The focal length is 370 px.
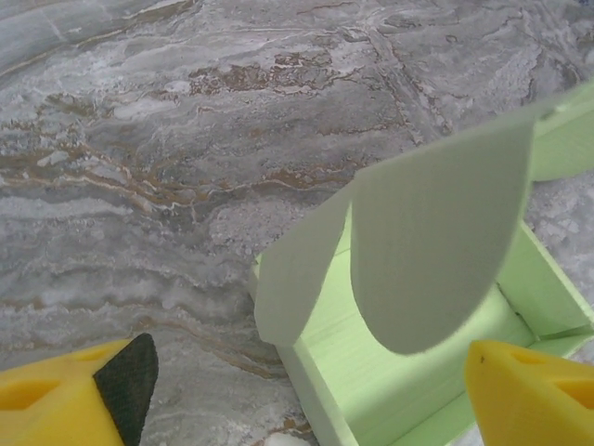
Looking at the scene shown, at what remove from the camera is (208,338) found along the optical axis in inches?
7.25

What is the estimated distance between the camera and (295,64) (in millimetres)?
292

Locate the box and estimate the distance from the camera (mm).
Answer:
[408,373], 196 mm

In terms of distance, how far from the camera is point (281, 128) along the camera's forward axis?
257 mm

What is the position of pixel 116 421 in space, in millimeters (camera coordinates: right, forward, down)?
(-40, 77, 42)

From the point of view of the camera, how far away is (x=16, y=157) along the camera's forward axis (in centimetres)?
20.8

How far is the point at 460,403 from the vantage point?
0.189 metres

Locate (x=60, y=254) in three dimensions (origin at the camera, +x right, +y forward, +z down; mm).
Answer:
(-126, 188, 16)

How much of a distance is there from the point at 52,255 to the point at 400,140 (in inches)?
9.32

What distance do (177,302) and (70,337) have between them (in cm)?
5.1

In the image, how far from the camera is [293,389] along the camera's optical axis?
18.1cm

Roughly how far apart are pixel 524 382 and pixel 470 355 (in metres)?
0.023

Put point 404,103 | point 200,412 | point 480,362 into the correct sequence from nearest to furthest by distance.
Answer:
point 480,362
point 200,412
point 404,103

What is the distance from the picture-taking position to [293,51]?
0.980ft

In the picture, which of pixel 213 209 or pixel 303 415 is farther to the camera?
pixel 213 209

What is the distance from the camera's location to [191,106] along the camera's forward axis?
25.1 centimetres

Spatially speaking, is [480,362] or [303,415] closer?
[480,362]

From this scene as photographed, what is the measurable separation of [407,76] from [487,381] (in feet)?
0.944
